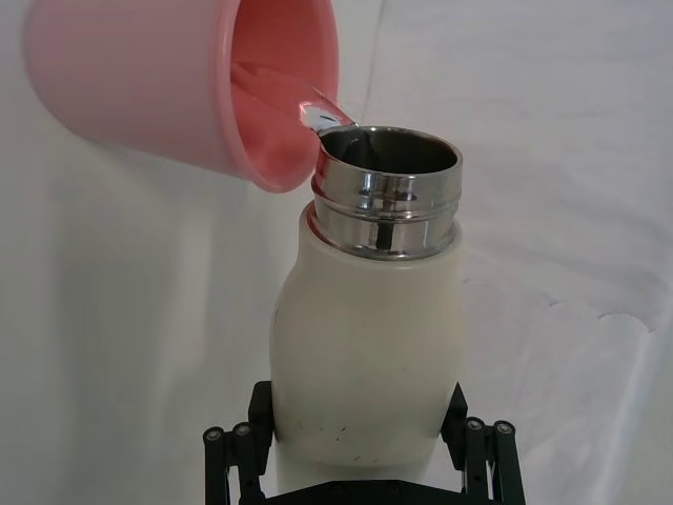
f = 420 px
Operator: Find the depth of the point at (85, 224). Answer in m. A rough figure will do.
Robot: 0.16 m
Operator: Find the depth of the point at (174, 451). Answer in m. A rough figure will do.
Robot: 0.24 m
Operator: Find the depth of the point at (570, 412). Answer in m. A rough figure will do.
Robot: 0.36 m
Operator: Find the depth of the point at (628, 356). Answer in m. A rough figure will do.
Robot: 0.35 m
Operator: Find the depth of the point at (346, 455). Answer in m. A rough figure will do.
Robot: 0.14 m
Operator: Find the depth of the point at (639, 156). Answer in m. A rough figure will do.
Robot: 0.33 m
